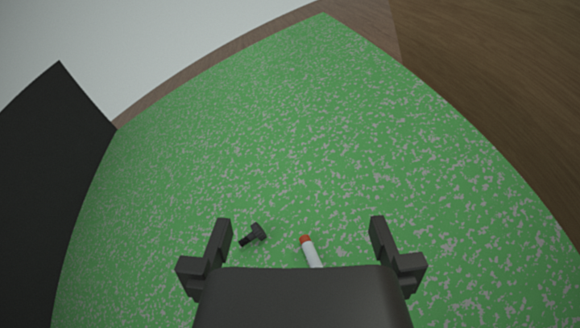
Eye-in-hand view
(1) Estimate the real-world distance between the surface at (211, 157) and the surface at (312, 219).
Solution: 25.9 centimetres
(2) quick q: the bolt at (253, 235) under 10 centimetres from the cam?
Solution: no
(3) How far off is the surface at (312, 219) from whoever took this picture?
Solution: 31.0 centimetres
